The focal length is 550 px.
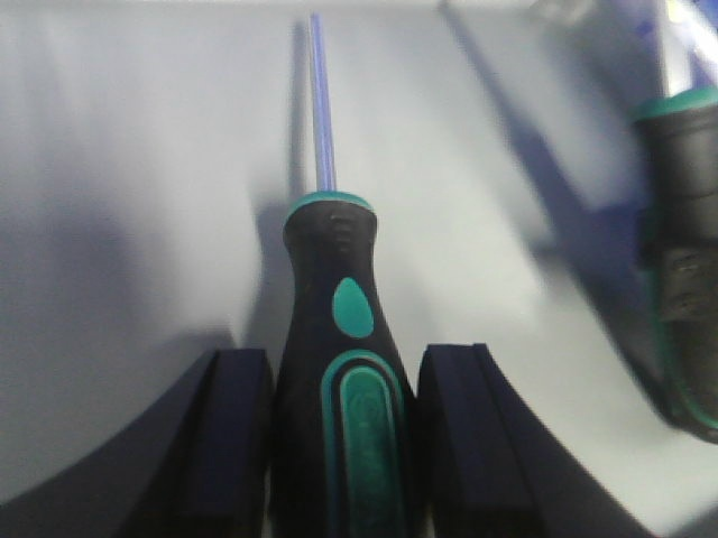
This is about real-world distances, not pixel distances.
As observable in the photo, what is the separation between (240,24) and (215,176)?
0.076 meters

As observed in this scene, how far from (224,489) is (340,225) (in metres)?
0.072

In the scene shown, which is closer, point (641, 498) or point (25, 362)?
point (25, 362)

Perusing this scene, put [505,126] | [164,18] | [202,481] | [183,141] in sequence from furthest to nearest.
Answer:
[505,126] → [164,18] → [183,141] → [202,481]

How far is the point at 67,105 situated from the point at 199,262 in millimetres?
70

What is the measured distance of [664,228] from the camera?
15.4cm

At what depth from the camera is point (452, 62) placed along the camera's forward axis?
0.814ft

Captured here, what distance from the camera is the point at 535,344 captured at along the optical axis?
0.189 meters

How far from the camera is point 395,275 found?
18.3 cm

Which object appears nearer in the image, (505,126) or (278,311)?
(278,311)

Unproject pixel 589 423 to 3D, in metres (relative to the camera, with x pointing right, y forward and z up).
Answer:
(0.079, 0.182, -0.058)

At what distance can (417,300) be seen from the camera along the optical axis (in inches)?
7.17

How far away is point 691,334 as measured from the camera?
158 millimetres

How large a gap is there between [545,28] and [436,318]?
0.177 metres

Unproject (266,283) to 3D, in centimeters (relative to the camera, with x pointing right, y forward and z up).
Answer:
(-2.5, 17.3, -1.2)

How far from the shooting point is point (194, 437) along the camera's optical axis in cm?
8.1

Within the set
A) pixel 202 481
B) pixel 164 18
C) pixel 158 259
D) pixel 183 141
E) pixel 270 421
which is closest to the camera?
pixel 202 481

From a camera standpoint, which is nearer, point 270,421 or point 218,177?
point 270,421

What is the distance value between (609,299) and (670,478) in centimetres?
6.2

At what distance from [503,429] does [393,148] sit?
14.3 cm

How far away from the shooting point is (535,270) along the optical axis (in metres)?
0.203

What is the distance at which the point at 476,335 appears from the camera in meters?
0.183

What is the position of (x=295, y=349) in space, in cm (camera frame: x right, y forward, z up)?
(-1.0, 10.6, -2.0)
